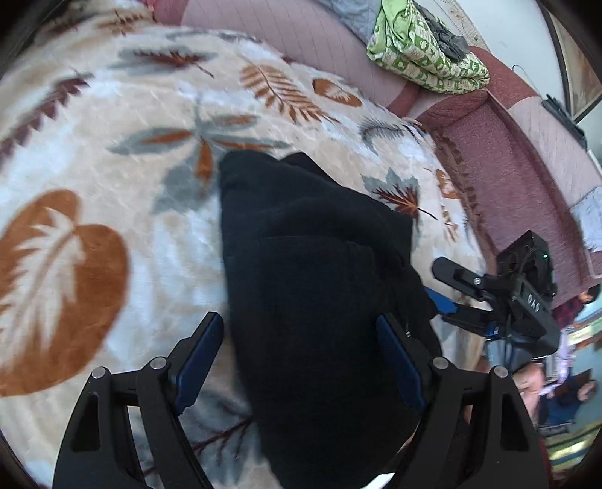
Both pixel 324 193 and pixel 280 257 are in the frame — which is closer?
pixel 280 257

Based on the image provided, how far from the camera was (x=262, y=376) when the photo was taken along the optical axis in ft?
0.32

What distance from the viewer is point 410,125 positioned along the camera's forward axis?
59.0 cm

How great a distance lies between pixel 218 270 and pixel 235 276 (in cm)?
2.0

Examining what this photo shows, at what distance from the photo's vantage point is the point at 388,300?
133 mm

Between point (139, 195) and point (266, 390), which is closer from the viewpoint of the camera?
point (266, 390)

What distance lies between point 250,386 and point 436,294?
22.0 cm

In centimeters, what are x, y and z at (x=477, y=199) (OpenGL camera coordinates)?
(54.3, 16.2, -54.0)

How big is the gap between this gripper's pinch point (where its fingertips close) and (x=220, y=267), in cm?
5.3

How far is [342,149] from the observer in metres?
0.26

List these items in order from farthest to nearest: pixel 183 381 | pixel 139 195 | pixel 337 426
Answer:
pixel 139 195, pixel 337 426, pixel 183 381

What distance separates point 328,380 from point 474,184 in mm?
748

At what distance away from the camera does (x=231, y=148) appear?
0.18 m

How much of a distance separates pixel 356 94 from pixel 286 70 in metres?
0.23

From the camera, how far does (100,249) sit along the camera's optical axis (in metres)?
0.09

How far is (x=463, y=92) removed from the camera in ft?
1.54

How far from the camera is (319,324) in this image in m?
0.11

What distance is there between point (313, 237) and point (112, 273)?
114 millimetres

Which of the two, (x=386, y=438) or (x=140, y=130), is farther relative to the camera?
(x=140, y=130)

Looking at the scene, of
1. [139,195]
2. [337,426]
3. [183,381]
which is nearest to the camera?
[183,381]

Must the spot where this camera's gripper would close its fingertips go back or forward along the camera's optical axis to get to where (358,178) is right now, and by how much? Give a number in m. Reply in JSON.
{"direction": "forward", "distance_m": 0.132}

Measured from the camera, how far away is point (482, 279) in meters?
0.14

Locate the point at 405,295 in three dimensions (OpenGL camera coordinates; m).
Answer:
(0.073, -0.030, -0.146)

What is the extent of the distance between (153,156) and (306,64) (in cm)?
50.2

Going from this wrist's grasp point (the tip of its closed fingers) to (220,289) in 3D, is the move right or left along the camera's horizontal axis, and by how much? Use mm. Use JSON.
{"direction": "left", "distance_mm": 45}

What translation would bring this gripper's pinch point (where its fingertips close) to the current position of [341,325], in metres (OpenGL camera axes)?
(0.021, -0.002, 0.020)

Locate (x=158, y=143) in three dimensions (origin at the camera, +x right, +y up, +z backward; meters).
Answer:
(-0.109, 0.084, -0.141)
